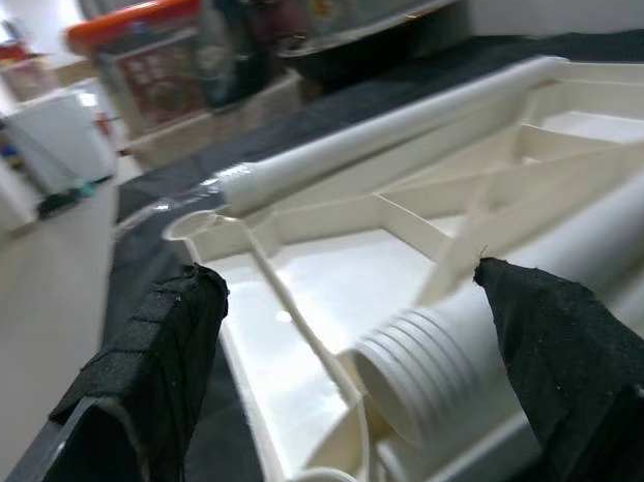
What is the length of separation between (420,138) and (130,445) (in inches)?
16.75

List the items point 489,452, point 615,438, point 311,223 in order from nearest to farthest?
point 615,438
point 489,452
point 311,223

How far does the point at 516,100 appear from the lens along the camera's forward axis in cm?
45.6

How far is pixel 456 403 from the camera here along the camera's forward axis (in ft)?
0.503

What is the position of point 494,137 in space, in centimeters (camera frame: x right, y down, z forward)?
(17.9, -10.8, 43.5)

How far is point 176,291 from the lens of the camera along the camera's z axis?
0.087m

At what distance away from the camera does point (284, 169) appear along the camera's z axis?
41.9cm

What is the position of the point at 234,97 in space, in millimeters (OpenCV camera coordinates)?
(-232, -381, 1120)

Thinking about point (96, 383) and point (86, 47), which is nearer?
point (96, 383)

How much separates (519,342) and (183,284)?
7.2cm

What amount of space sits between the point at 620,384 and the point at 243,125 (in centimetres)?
116.5

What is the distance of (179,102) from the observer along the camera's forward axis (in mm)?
1100

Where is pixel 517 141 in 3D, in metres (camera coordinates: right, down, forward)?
(0.186, -0.095, 0.399)

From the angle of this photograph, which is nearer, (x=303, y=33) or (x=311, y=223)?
(x=311, y=223)

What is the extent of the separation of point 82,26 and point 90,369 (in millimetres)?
1175

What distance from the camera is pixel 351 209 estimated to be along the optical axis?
379mm

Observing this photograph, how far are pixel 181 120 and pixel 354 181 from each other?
2.762 feet

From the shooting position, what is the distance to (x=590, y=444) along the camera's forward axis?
0.212 feet

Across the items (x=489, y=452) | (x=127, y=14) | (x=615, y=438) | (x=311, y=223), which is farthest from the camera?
(x=127, y=14)

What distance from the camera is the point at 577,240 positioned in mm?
196

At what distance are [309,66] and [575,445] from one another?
96.5 cm

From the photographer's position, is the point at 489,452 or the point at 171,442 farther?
the point at 489,452

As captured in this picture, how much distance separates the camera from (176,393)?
7.5 cm
